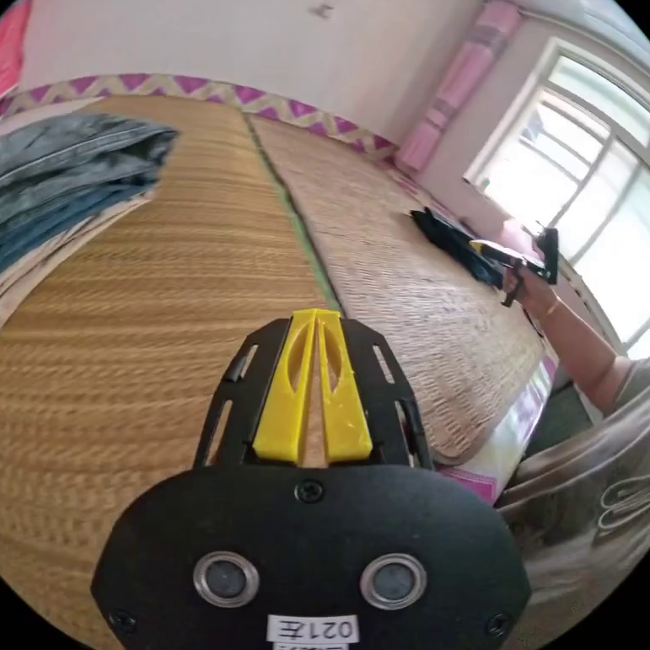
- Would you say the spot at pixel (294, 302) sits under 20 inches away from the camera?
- Yes
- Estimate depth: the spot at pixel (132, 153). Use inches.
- Approximately 8.3 inches
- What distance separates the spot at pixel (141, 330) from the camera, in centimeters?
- Approximately 20.6 centimeters
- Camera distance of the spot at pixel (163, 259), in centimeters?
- Approximately 26.7 centimeters
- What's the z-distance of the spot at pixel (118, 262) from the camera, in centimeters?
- Approximately 22.8 centimeters
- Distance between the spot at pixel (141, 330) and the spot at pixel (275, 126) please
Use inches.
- Approximately 63.0 inches
